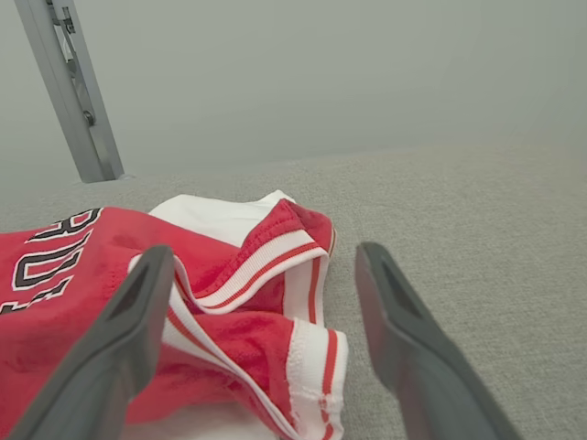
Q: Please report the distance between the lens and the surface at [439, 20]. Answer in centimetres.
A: 64.7
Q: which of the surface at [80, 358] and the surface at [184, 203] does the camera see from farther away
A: surface at [184, 203]
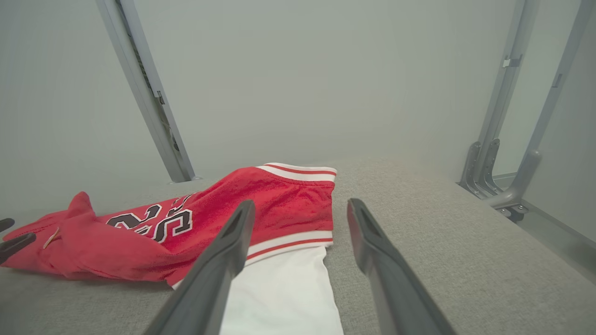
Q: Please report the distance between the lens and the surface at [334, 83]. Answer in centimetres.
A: 63.6
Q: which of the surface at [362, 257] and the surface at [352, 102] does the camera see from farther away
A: surface at [352, 102]
